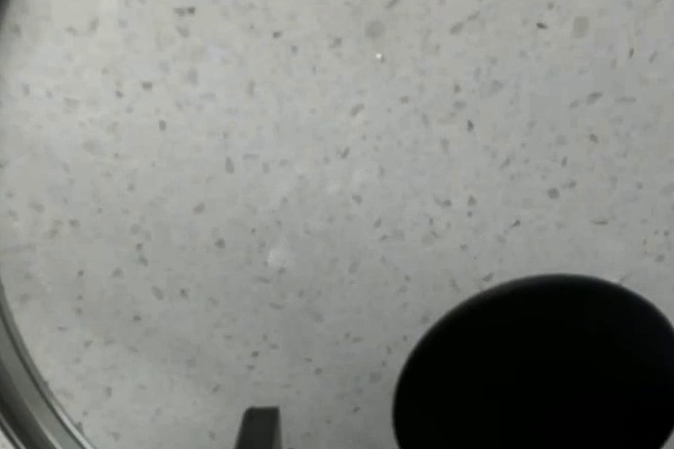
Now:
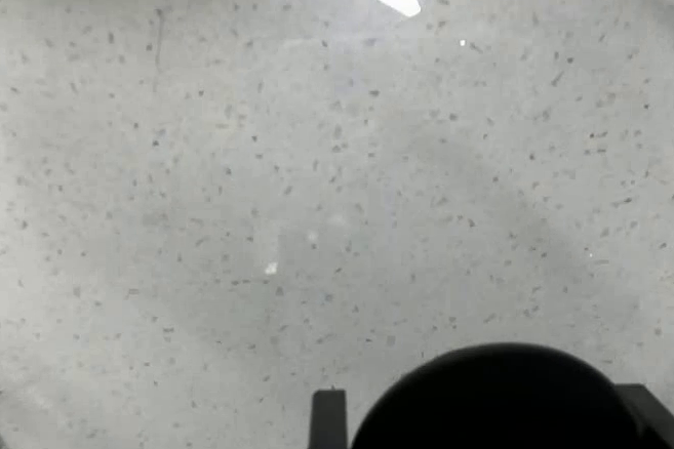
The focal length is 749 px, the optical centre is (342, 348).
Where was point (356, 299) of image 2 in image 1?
out of view
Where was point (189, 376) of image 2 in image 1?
[222, 110]
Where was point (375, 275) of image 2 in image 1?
out of view
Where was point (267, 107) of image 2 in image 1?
out of view
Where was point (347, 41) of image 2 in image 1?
out of view
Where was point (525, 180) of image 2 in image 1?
out of view
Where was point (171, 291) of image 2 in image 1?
out of view
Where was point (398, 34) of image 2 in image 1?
out of view
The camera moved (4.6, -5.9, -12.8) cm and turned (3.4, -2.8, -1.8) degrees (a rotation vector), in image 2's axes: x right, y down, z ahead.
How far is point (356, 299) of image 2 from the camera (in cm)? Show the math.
In image 1: out of view, so can't triangulate
Depth ≈ 29.4 cm
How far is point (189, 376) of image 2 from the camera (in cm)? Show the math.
In image 1: (222, 110)
Lens distortion: small
Corrected for the turn = (222, 110) rotated by (-3.4, 2.8, 1.8) degrees = (268, 156)
Parallax in y = 156 - 376 = -220 px
Pixels from centre = 156 - 348 = -192 px
Depth = (focal length × move down - pixels from centre × move ahead) / parallax = (749 × (-5.9) - (-192) × (-12.8)) / (-220) = (-4419.1 - 2457.6) / (-220) = -6876.7 / (-220) = 31.3 cm
